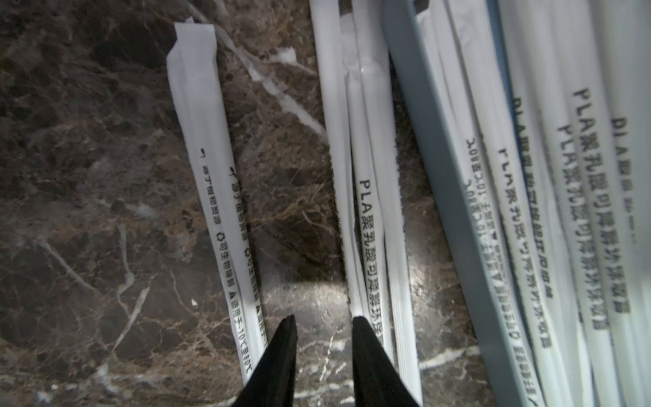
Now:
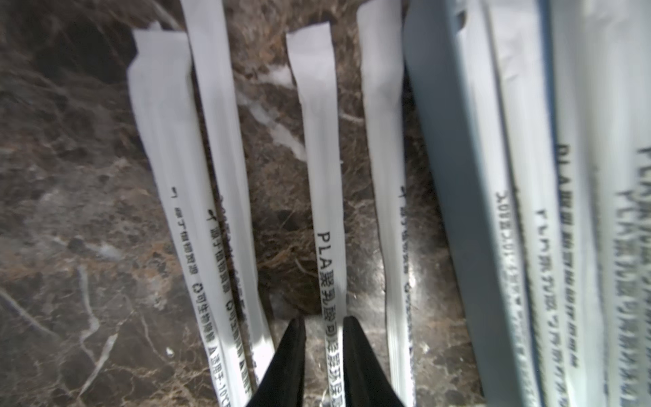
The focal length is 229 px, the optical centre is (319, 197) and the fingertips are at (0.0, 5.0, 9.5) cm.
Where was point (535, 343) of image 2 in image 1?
[514, 275]
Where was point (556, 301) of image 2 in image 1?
[524, 229]
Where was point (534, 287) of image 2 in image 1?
[506, 220]
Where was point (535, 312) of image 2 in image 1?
[509, 245]
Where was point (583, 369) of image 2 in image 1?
[557, 298]
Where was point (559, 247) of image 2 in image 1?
[522, 183]
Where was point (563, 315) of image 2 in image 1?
[532, 245]
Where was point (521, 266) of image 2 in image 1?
[493, 203]
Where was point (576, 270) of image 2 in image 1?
[539, 205]
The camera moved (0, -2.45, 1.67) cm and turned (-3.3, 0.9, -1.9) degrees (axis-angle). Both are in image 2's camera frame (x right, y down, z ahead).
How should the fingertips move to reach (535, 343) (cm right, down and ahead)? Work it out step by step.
Same point in image 1: (514, 275)
Lens distortion: small
With the camera's turn undone = (514, 275) rotated by (3.3, -0.9, 1.9) degrees = (502, 266)
Disparity in y = 266 − 343 = -77 px
Pixels from centre = 266 − 197 = 69 px
Depth = (focal length × move down − pixels from centre × move ahead) / disparity = (229 × (-2.45) − 69 × 1.67) / (-77) = (-561.05 − 115.23) / (-77) = -676.28 / (-77) = 8.8 cm
Right of the camera ≈ 8.4 cm
Down from the camera ≈ 5.3 cm
Offset = (right, down, depth) − fingertips = (8.4, 5.3, 8.8) − (0.0, 5.0, 9.5) = (8.4, 0.3, -0.7) cm
Between the fingers? no
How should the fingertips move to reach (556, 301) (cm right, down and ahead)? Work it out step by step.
Same point in image 1: (524, 229)
Lens distortion: small
With the camera's turn undone = (524, 229) rotated by (3.3, -0.9, 1.9) degrees = (515, 222)
Disparity in y = 222 − 301 = -79 px
Pixels from centre = 222 − 197 = 25 px
Depth = (focal length × move down − pixels from centre × move ahead) / disparity = (229 × (-2.45) − 25 × 1.67) / (-79) = (-561.05 − 41.75) / (-79) = -602.8 / (-79) = 7.6 cm
Right of the camera ≈ 8.0 cm
Down from the camera ≈ 3.3 cm
Offset = (right, down, depth) − fingertips = (8.0, 3.3, 7.6) − (0.0, 5.0, 9.5) = (8.0, -1.7, -1.9) cm
Between the fingers? no
